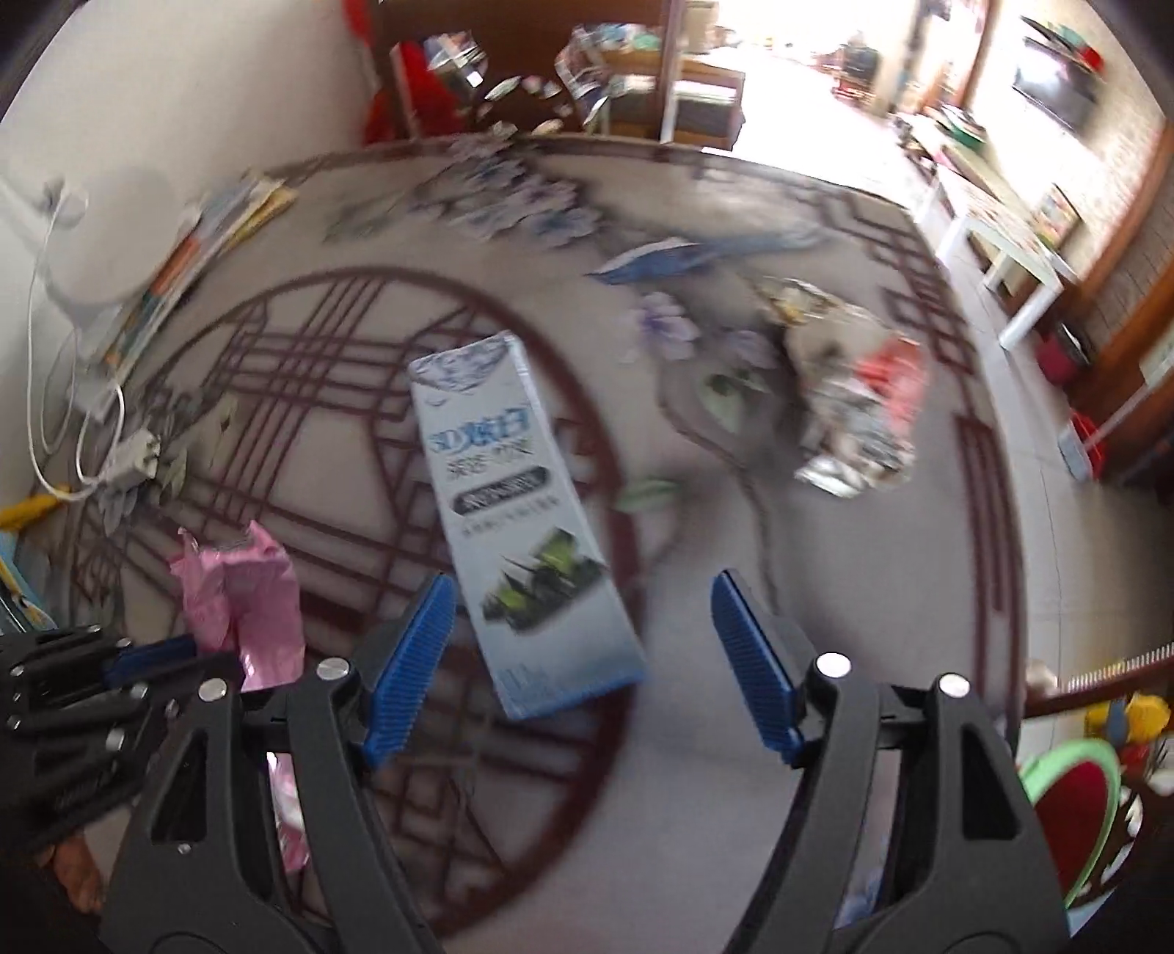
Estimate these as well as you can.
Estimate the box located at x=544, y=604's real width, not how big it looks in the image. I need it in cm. 4.7 cm
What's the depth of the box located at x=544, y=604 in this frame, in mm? 138 mm
